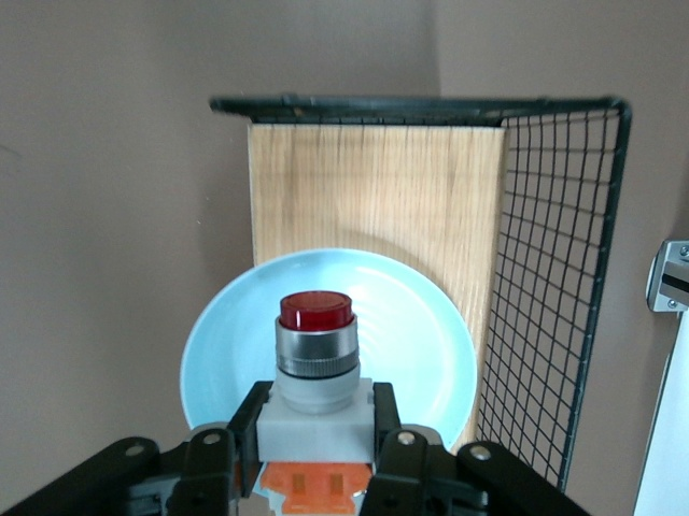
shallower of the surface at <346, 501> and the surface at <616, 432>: The surface at <346, 501>
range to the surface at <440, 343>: 27 centimetres
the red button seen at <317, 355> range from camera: 13 centimetres
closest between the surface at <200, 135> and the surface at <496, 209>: The surface at <496, 209>
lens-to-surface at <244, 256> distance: 41 centimetres
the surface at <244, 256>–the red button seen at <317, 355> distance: 30 centimetres
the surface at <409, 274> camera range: 24 centimetres
